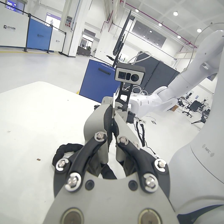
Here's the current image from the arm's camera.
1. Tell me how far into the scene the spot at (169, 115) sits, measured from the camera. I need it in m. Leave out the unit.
3.907
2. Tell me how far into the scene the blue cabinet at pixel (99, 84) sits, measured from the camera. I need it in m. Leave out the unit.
1.136
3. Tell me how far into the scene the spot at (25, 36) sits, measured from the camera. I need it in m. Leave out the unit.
2.942
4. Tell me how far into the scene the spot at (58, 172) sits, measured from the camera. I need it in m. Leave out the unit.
0.067
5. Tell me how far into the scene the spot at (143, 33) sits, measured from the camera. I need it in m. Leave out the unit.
5.703
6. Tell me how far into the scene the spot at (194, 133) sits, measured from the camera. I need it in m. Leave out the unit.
3.232
